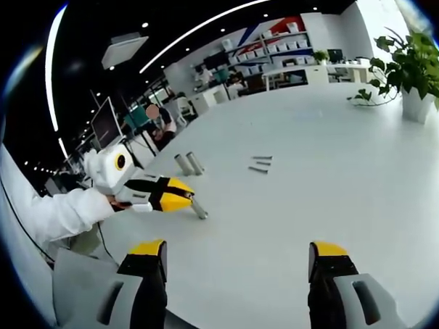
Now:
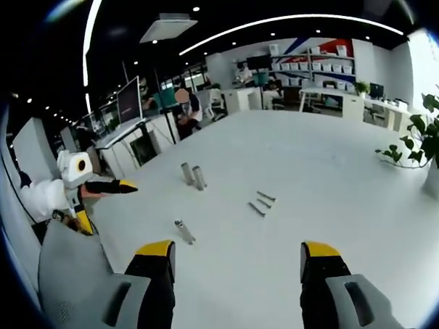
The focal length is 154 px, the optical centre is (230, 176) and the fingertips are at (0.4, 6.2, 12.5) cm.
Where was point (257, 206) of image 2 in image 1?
[257, 167]
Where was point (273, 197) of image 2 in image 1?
[270, 156]
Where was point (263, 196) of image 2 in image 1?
[259, 158]
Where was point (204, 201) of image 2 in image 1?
[207, 180]
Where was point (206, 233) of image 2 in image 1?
[217, 204]
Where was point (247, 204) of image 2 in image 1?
[248, 168]
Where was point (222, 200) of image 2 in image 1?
[223, 173]
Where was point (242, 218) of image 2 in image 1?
[247, 180]
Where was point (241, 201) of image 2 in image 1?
[241, 169]
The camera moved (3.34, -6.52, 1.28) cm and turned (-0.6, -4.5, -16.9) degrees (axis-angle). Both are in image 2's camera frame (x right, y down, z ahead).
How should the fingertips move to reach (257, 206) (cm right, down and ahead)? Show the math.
Match in image 1: (257, 167)
Lens distortion: small
Without the rotation = (257, 167) rotated by (0.6, 4.5, 16.9) degrees = (271, 175)
Shift in y = 175 − 206 = -31 px
Pixels from centre = 175 − 176 = -1 px
Depth = (focal length × move down − pixels from centre × move ahead) / shift = (154 × (-6.52) − (-1) × 1.28) / (-31) = (-1004.08 − (-1.28)) / (-31) = -1002.8 / (-31) = 32.3 cm
Right of the camera ≈ 5.8 cm
Down from the camera ≈ 6.5 cm
From the fingertips = (right, down, depth) − fingertips = (5.8, 6.5, 32.3) − (0.4, 6.2, 12.5) = (5.4, 0.3, 19.8) cm
Is that point where the fingertips would close? no
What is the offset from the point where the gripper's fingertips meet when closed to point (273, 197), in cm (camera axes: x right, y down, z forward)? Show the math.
Match in image 1: (270, 156)
Lens distortion: small
Without the rotation = (270, 156) rotated by (0.6, 4.5, 16.9) degrees = (288, 168)
Shift in y = 168 − 197 = -29 px
Pixels from centre = 168 − 176 = -8 px
Depth = (focal length × move down − pixels from centre × move ahead) / shift = (154 × (-6.52) − (-8) × 1.28) / (-29) = (-1004.08 − (-10.24)) / (-29) = -993.84 / (-29) = 34.3 cm
Right of the camera ≈ 10.1 cm
Down from the camera ≈ 4.9 cm
From the fingertips = (right, down, depth) − fingertips = (10.1, 4.9, 34.3) − (0.4, 6.2, 12.5) = (9.7, -1.3, 21.8) cm
Is that point where the fingertips would close? no
